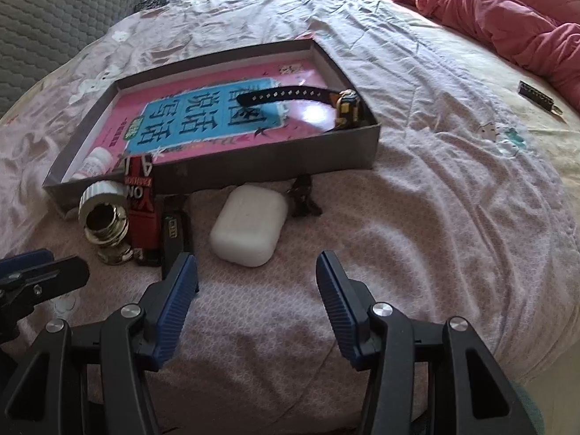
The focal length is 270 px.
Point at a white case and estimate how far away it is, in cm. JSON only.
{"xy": [245, 234], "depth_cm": 17.3}
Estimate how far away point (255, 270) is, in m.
0.169
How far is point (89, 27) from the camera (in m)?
0.863
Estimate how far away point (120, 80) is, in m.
0.355
